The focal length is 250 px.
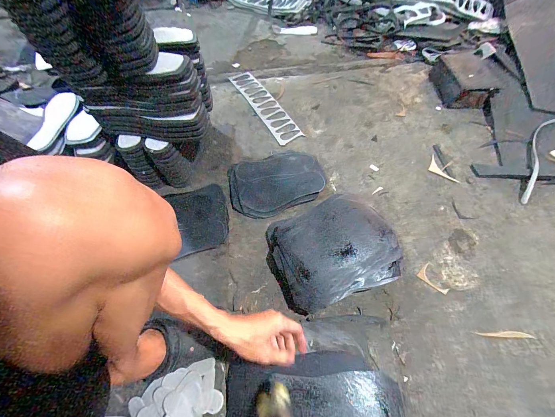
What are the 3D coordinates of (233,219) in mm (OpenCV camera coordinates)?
(-118, 30, 671)

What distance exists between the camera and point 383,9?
112.5 cm

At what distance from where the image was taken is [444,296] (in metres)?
0.557

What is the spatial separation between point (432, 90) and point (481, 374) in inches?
34.64

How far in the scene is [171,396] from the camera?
454mm

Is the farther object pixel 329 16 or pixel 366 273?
pixel 329 16

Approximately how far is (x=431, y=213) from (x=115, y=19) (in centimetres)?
80.1

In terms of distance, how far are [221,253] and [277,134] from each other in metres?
0.441

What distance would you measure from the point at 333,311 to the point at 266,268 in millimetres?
179

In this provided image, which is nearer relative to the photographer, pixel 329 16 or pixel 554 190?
pixel 554 190

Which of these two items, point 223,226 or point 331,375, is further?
point 223,226

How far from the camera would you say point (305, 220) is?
0.634 m

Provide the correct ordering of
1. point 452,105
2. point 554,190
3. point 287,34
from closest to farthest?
point 554,190, point 452,105, point 287,34

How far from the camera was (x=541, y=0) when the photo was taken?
930mm

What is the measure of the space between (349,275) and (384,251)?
100 millimetres

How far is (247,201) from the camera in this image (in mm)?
692

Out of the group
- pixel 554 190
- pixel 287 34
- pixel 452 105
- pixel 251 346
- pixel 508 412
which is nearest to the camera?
pixel 251 346

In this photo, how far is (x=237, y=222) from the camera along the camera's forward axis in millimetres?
667

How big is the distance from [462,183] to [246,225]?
24.38 inches

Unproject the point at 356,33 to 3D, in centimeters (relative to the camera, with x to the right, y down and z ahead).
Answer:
(34.7, -76.4, 108.9)

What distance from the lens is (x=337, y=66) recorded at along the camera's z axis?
0.992 metres

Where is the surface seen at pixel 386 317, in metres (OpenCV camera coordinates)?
(0.233, 0.231, 0.530)

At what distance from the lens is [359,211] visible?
2.043ft
